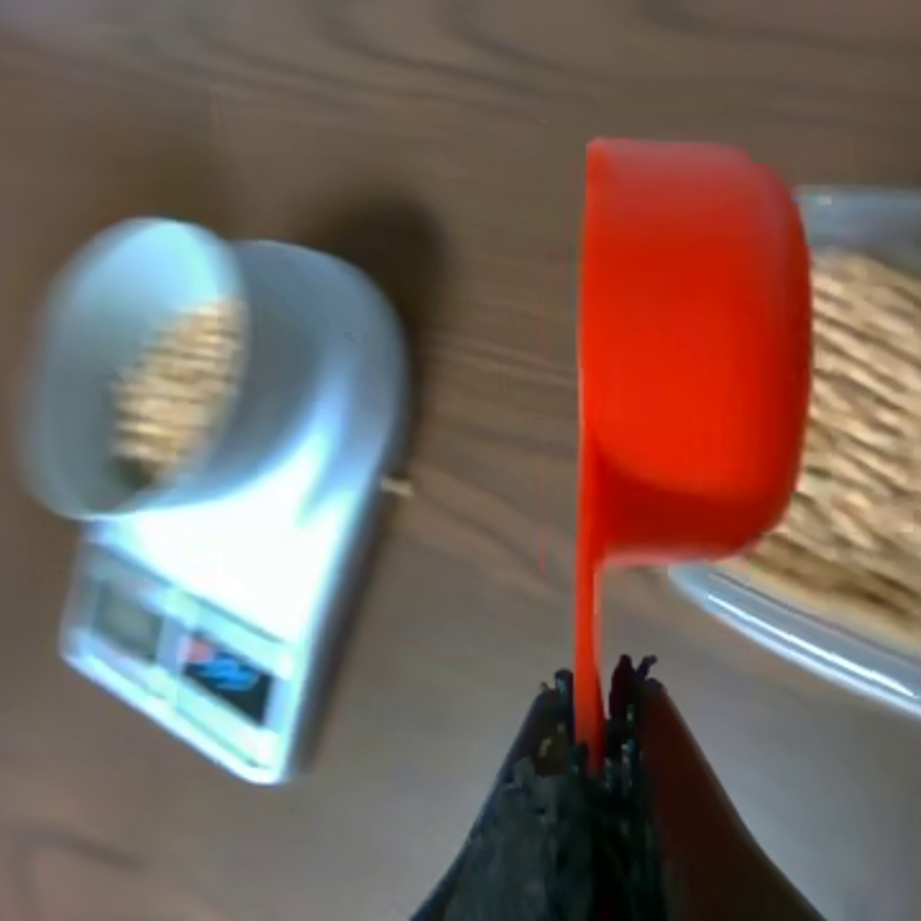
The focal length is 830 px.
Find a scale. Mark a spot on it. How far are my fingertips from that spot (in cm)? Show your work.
Where the fingertips would meet: pixel (576, 761), depth ≈ 9.5 cm
Scale: pixel (213, 574), depth ≈ 36.4 cm
Forward = object depth − fingertip depth = 36.4 − 9.5 = 26.9 cm
Right of the fingertips ≈ -16.0 cm
Down from the fingertips ≈ 1.7 cm
Straight-line distance = √(forward² + right² + down²) = √(26.9² + (-16.0)² + 1.7²) = 31.3 cm
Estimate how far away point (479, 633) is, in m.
0.324
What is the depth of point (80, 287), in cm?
34.2
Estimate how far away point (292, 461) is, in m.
0.332
